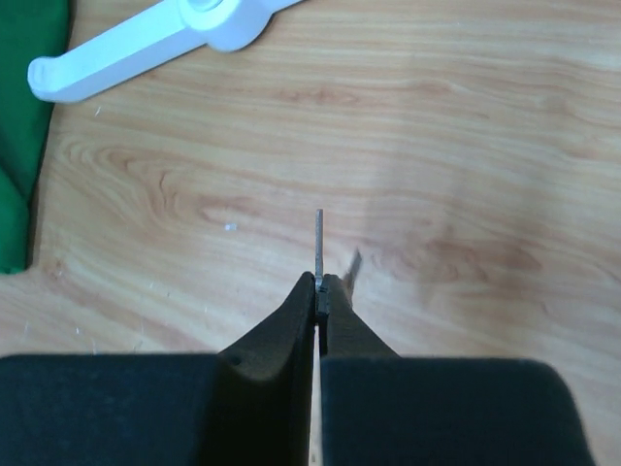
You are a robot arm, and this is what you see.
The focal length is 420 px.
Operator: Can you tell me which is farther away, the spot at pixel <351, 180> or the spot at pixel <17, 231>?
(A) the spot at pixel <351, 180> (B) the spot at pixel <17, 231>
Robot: (B) the spot at pixel <17, 231>
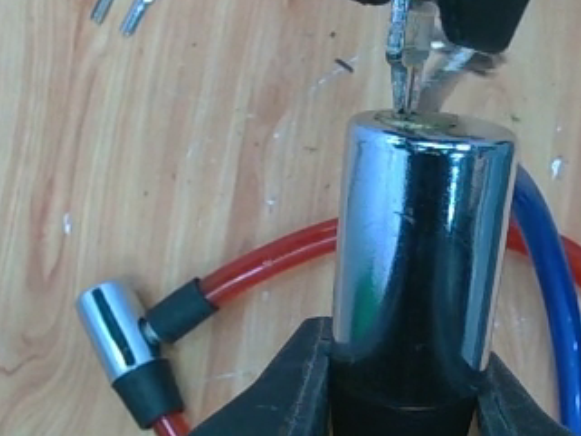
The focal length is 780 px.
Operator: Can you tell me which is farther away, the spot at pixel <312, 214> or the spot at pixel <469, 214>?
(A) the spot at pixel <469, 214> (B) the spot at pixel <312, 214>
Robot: (B) the spot at pixel <312, 214>
